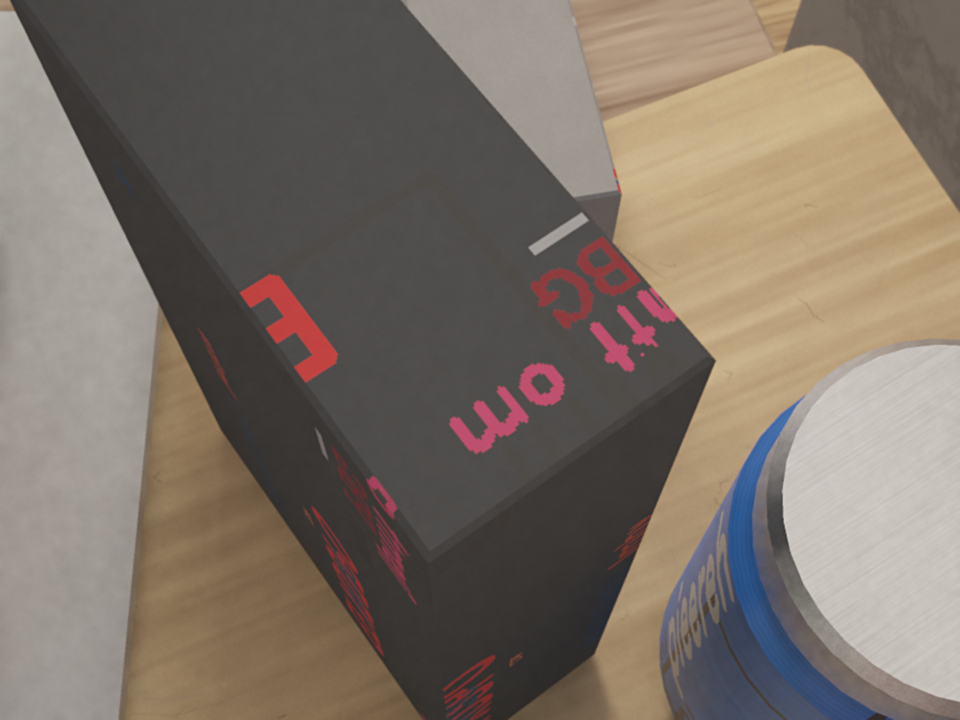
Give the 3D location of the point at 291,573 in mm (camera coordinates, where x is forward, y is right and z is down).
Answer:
(307, -44, 49)

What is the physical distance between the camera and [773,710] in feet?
0.724

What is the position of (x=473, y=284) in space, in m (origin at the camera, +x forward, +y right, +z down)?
(0.152, -0.001, -0.009)

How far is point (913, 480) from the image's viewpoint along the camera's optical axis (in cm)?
19.7

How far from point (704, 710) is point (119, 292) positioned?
173 mm

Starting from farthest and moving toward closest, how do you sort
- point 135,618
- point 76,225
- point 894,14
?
point 894,14, point 76,225, point 135,618

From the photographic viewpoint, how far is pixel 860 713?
20.1 cm

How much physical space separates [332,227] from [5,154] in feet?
0.729

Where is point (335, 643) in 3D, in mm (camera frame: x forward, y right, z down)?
(300, -33, 64)

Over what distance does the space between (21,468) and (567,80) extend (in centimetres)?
15.7

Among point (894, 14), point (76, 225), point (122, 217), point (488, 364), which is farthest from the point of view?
point (894, 14)

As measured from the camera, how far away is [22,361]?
12.68 inches

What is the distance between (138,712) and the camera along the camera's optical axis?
29.4cm

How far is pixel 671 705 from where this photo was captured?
28.7 cm

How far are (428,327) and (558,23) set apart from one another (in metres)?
0.185

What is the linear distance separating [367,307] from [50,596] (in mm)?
181

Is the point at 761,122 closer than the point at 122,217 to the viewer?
No

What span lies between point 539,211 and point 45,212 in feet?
0.718

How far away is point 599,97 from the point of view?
14.33 inches

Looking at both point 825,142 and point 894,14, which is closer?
point 825,142

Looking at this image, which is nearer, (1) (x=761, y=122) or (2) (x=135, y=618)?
(2) (x=135, y=618)

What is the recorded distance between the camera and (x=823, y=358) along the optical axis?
329mm

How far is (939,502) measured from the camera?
196mm
